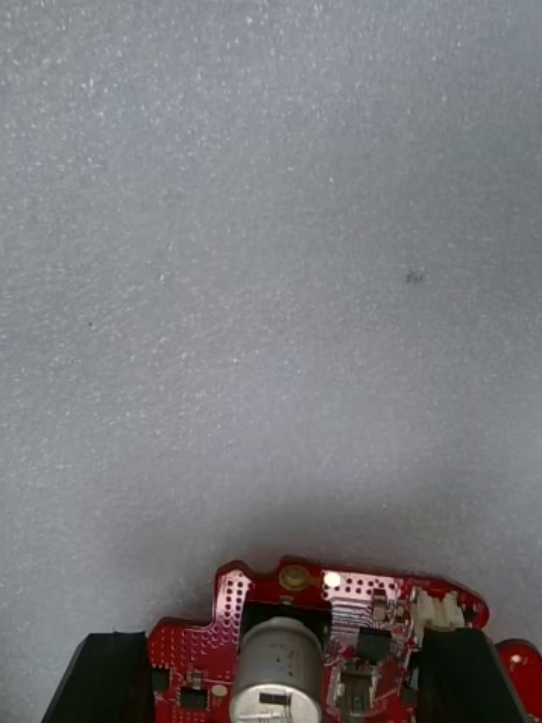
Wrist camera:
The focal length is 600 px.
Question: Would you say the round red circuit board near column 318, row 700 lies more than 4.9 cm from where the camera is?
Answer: yep

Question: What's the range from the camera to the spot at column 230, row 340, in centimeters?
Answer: 10.0 cm

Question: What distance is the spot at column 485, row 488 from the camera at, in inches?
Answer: 4.5 in

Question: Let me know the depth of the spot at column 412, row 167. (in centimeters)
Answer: 9.2 cm

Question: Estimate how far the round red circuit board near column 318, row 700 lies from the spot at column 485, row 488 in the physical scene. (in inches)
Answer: 1.9 in

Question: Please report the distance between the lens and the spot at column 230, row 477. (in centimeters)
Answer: 10.9 cm

